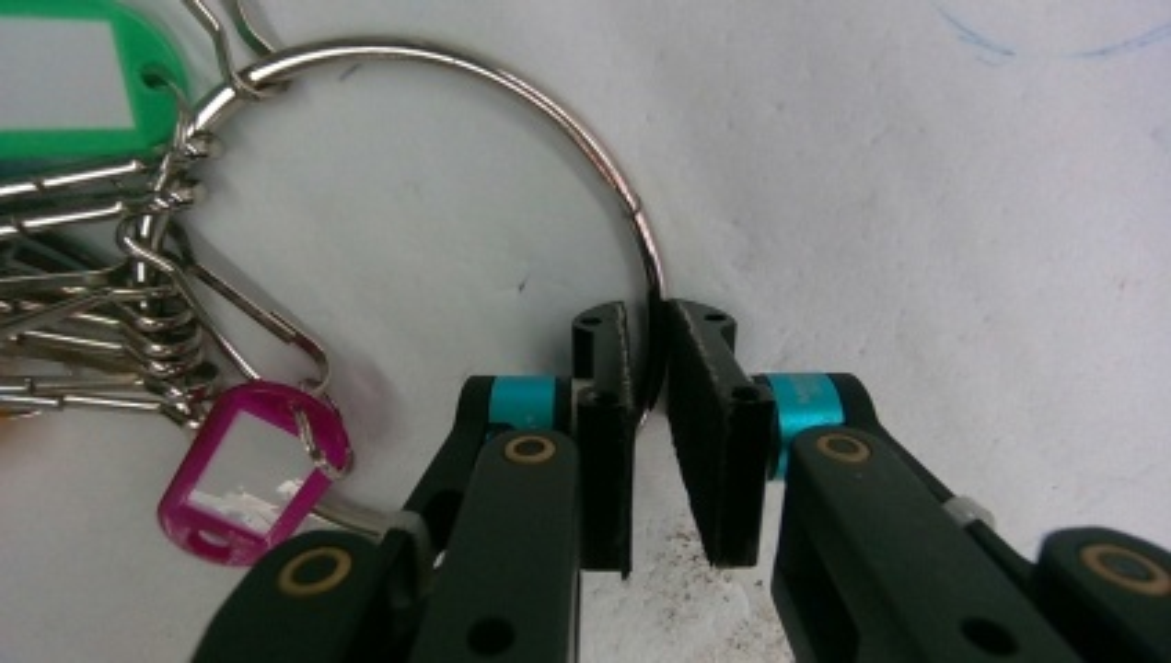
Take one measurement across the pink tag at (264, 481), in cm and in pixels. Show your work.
Actual size ≈ 2.1 cm
Edges: (195, 443), (312, 507)
Size in pixels = √((312 - 195)² + (507 - 443)²) = 133 px
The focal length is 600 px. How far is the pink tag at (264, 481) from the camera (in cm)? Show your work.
Distance from the camera = focal length × actual size / size in pixels = 600 × 2.1 / 133 = 9.5 cm
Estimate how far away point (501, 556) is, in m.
0.05
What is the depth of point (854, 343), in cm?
10.5
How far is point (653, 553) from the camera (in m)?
0.12
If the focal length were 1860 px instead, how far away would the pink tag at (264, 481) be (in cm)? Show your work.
Distance from the camera = focal length × actual size / size in pixels = 1860 × 2.1 / 133 = 29.4 cm
